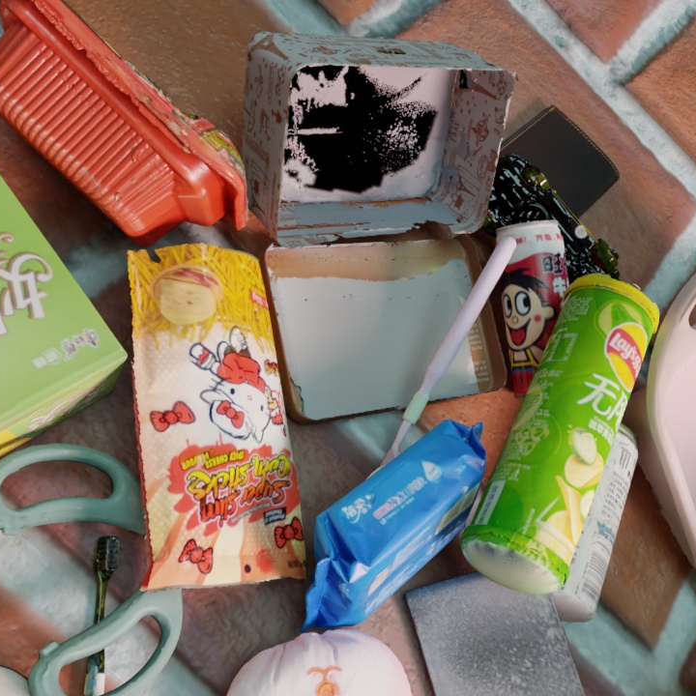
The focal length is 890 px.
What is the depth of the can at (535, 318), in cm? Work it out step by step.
Edges: (505, 225), (523, 394)
Physical span parallel to the image plane ≈ 13.2 cm
Span in pixels = √((523 - 505)² + (394 - 225)²) = 170 px
Depth = focal length × physical span / span in pixels = 890 × 13.2 / 170 = 69.1 cm
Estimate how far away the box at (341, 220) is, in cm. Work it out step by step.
Edges: (375, 39), (375, 413)
Physical span parallel to the image plane ≈ 27.2 cm
Span in pixels = 413 - 39 = 374 px
Depth = focal length × physical span / span in pixels = 890 × 27.2 / 374 = 64.7 cm
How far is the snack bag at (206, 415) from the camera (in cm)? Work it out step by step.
Edges: (201, 243), (217, 587)
Physical span parallel to the image plane ≈ 21.3 cm
Span in pixels = √((217 - 201)² + (587 - 243)²) = 344 px
Depth = focal length × physical span / span in pixels = 890 × 21.3 / 344 = 55.1 cm
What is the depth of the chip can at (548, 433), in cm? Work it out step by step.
Edges: (631, 284), (502, 585)
Physical span parallel to the image plane ≈ 22.1 cm
Span in pixels = √((631 - 502)² + (585 - 284)²) = 327 px
Depth = focal length × physical span / span in pixels = 890 × 22.1 / 327 = 60.1 cm
